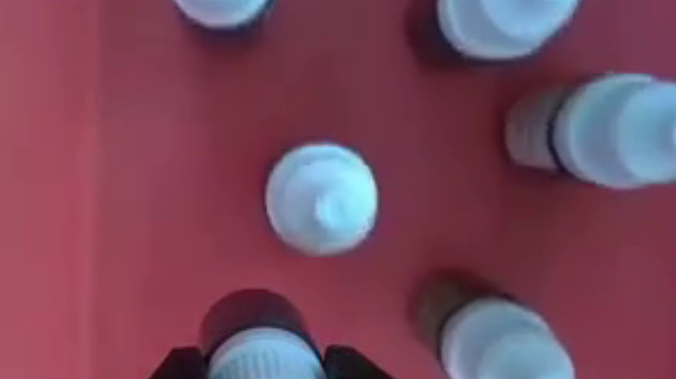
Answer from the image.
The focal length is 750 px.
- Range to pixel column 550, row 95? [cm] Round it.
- 14 cm.
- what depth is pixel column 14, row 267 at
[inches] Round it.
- 6 in.
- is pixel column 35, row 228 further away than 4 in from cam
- Yes.
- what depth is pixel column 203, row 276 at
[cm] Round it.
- 15 cm.
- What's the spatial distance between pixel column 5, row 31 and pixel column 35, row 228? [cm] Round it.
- 4 cm.
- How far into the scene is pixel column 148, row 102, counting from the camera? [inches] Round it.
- 6 in.
